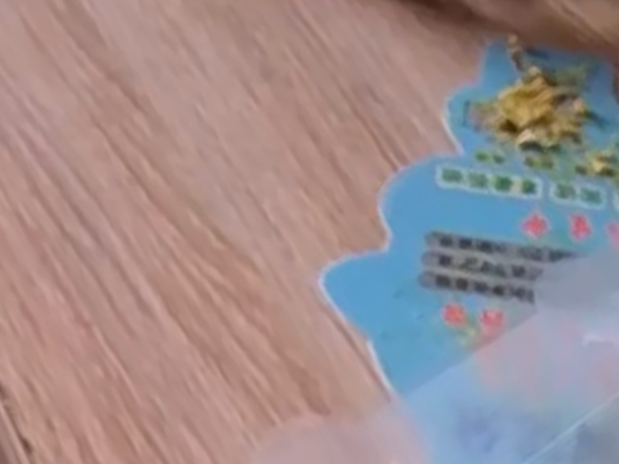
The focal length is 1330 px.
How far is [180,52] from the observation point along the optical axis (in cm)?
41.3

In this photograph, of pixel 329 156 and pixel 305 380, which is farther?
pixel 329 156

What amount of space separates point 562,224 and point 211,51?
124mm

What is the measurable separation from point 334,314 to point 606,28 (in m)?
0.160

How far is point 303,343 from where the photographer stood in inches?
13.25

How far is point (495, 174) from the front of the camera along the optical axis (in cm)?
37.8

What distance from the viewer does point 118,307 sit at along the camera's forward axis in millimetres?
339

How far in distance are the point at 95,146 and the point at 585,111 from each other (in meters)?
0.147

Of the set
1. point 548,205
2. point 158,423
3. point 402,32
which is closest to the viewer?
point 158,423

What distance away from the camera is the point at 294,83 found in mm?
407

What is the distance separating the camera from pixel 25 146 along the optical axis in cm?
37.7

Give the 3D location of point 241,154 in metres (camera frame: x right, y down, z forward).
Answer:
(-0.020, -0.022, 0.384)

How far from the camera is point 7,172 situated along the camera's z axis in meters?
0.368

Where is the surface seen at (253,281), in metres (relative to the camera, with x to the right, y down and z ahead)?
(-0.015, 0.013, 0.349)

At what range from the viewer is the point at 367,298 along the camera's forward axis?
347 mm

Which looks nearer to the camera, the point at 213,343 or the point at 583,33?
the point at 213,343

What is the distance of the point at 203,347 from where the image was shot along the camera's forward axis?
332 mm

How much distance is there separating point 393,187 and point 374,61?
55 mm

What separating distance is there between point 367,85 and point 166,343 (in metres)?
0.114

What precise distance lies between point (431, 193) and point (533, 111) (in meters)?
0.048

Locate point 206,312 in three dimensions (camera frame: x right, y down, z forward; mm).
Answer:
(-26, 20, 340)

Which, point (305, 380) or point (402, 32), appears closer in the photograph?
point (305, 380)

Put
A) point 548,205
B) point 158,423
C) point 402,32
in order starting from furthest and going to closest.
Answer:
point 402,32, point 548,205, point 158,423
